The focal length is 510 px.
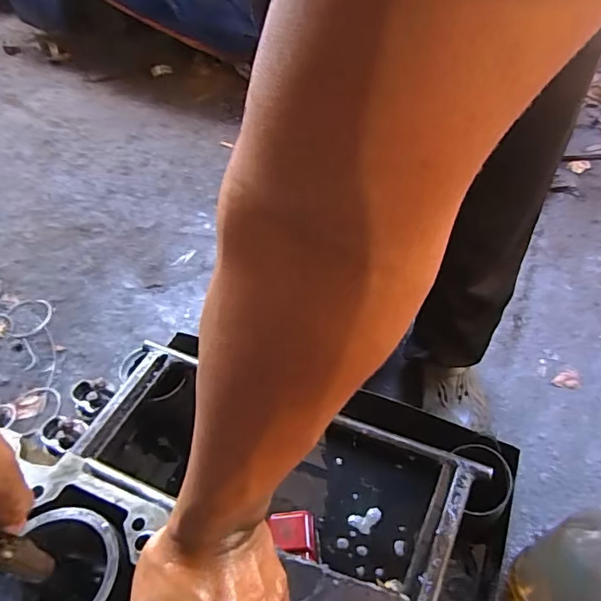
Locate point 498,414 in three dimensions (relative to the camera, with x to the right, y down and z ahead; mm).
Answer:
(366, 209, 889)

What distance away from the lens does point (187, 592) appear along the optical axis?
0.322 meters

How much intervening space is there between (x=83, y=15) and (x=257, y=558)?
6.187 ft

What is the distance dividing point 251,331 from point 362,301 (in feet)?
0.176

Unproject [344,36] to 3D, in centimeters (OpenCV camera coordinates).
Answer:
(1.2, -6.3, 12.4)

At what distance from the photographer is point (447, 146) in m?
0.138

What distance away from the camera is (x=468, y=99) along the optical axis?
12.9 centimetres

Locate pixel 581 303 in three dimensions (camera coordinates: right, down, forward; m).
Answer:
(0.623, 0.007, 1.050)

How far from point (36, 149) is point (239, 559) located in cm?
150.0

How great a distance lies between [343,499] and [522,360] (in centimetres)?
44.9

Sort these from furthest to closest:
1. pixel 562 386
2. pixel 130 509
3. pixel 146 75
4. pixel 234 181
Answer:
1. pixel 146 75
2. pixel 562 386
3. pixel 130 509
4. pixel 234 181

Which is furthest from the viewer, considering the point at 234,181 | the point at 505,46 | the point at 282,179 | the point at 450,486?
the point at 450,486

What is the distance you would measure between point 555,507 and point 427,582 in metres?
0.329

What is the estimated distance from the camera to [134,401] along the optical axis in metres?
0.811

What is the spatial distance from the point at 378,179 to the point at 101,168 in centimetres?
147.0

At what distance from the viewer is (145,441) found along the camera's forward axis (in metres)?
0.955

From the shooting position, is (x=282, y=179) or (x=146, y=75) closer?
(x=282, y=179)

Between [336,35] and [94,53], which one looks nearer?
[336,35]

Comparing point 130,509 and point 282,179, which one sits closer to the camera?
point 282,179

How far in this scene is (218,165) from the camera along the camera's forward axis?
1.434 meters

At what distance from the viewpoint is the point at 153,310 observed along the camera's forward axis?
3.738 ft

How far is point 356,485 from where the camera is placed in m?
0.837

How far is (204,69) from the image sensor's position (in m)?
1.687
